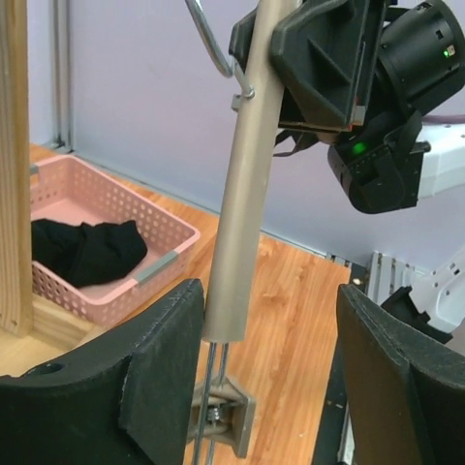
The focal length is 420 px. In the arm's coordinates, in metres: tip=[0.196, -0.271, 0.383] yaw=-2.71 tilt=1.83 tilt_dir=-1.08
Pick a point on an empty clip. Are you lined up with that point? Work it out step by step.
Empty clip: pixel (225, 417)
Going straight down, the gripper lands: below the image
Offset right in the image ≈ -0.005 m
Offset up in the image ≈ -0.024 m (as if seen from straight overhead; perspective puts the point's pixel above the landing spot)
Image right, in the arm's axes = (cos(yaw), sin(yaw)) = (cos(-2.71), sin(-2.71)) = (-0.908, -0.418)
Image up, in the arm's axes = (-sin(yaw), cos(yaw)) = (0.418, -0.908)
Move = offset right × image right + offset up × image up = -0.005 × (-0.908, -0.418) + (-0.024) × (0.418, -0.908) = (-0.005, 0.024) m
New position = tip + move = (0.196, -0.271) + (-0.005, 0.024) = (0.191, -0.247) m
Distance to move = √((-0.005)² + 0.024²) = 0.025 m
Lined up (within 0.02 m)? 0.025 ≥ 0.02, so no
